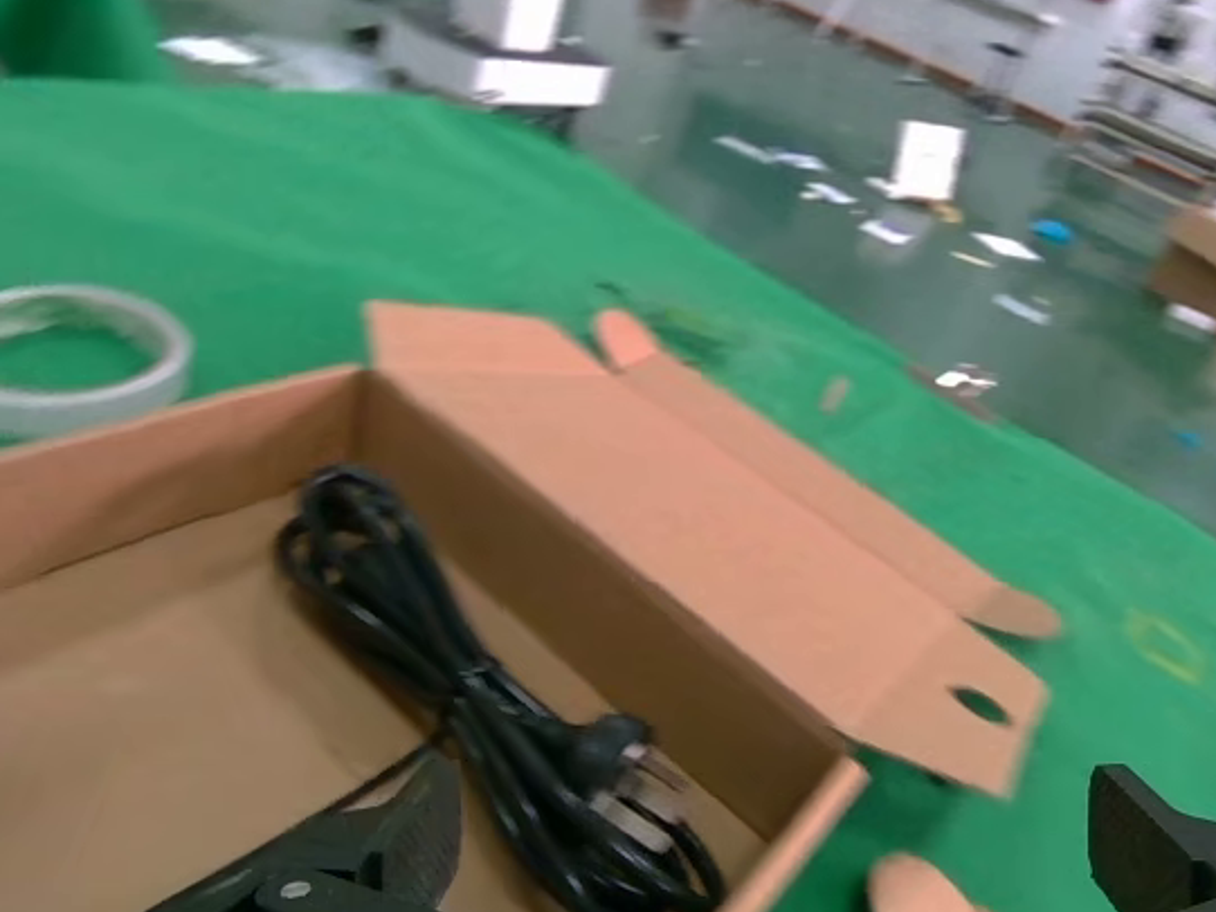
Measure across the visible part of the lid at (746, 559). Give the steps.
Real size: about 32.2 cm
Edge pixels: (403, 305), (1019, 761)
Apparent size = sqrt((1019 - 403)^2 + (761 - 305)^2) = 766 px
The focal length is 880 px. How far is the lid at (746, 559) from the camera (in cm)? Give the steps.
Depth = focal length * real size / apparent size = 880 * 32.2 / 766 = 37.0 cm
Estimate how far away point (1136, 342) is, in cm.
332.7
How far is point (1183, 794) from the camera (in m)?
0.371
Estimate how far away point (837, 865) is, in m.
0.292
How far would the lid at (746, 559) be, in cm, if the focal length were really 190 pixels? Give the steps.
Depth = focal length * real size / apparent size = 190 * 32.2 / 766 = 8.0 cm
